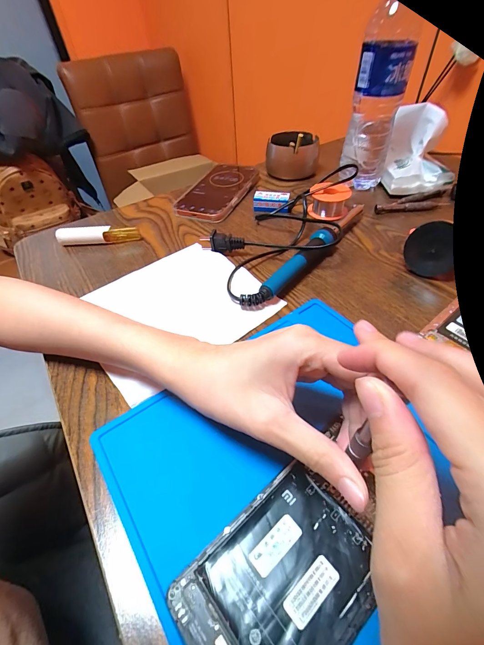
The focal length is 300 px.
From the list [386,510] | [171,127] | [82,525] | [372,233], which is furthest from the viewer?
[171,127]

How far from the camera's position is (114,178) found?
1.142 meters

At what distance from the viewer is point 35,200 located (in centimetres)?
82.3

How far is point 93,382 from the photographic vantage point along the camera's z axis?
250mm

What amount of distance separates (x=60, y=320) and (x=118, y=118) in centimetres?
110.0

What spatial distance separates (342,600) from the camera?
0.150m

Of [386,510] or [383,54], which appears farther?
[383,54]

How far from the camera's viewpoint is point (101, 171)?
1.122 meters

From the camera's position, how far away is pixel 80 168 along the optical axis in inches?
45.46

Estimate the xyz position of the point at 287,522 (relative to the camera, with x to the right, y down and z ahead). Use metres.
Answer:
(0.026, 0.114, 0.173)

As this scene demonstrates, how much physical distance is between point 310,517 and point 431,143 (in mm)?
491

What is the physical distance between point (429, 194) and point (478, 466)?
0.472 metres

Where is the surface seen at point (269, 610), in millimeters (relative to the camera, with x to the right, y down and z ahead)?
(14, 142, 149)

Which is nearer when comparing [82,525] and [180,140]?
[82,525]

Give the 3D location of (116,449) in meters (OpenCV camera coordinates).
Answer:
(-0.088, 0.089, 0.212)

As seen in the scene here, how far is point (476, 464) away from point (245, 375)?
0.106 meters

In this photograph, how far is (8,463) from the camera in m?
0.395

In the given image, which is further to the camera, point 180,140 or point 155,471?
point 180,140

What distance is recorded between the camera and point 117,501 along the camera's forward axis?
0.192m

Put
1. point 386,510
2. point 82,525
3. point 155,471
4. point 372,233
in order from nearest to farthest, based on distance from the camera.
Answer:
point 386,510
point 155,471
point 372,233
point 82,525

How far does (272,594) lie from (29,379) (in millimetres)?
1341

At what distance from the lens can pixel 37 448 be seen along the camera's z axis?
0.414 m

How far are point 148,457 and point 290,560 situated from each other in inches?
4.25
